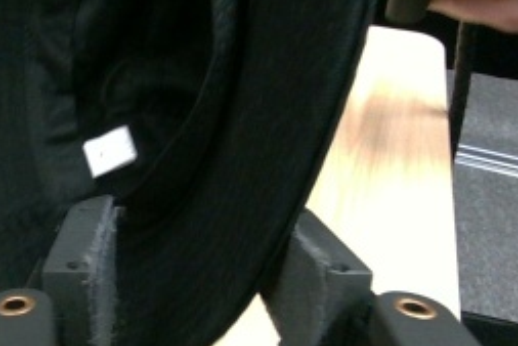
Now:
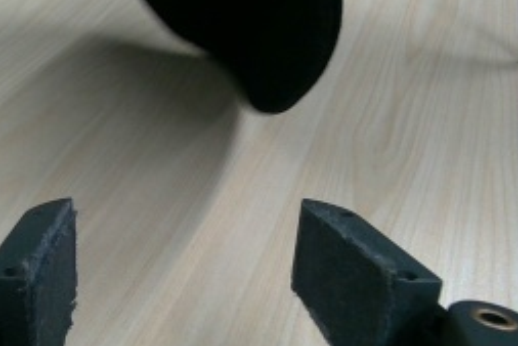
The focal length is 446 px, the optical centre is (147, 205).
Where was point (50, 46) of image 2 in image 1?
hidden
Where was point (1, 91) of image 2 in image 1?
out of view
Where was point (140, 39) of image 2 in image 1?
hidden
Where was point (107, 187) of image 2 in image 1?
hidden
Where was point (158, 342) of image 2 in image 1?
out of view
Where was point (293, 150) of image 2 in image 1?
hidden
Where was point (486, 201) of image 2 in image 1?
hidden
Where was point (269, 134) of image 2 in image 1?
hidden
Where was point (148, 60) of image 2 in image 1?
hidden
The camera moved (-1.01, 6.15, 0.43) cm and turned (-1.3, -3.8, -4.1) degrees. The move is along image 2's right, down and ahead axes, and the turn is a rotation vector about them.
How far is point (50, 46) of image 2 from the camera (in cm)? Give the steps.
Same point in image 1: hidden, so can't triangulate
Estimated depth ≈ 32.9 cm
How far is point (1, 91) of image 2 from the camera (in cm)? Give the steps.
Same point in image 1: out of view, so can't triangulate
Estimated depth ≈ 29.4 cm
